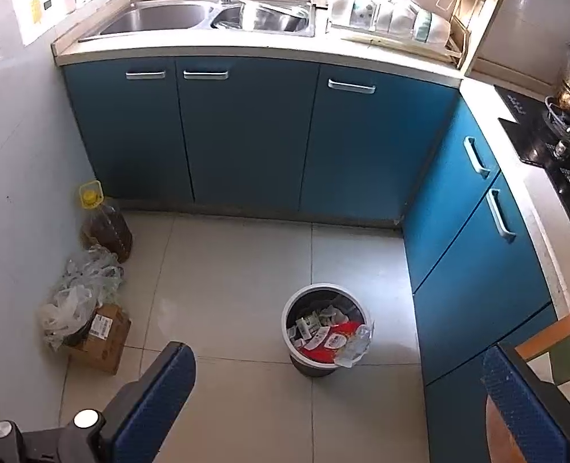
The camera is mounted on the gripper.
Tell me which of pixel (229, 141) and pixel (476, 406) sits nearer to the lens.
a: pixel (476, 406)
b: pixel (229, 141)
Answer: a: pixel (476, 406)
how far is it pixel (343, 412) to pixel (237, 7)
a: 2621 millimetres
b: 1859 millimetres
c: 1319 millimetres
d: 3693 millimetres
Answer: c: 1319 millimetres
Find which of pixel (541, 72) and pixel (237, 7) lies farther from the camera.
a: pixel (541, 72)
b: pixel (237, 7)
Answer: b: pixel (237, 7)
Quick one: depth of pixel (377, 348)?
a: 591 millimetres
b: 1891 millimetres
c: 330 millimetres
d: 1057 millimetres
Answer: d: 1057 millimetres
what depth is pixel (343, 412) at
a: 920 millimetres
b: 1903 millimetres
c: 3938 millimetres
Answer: a: 920 millimetres
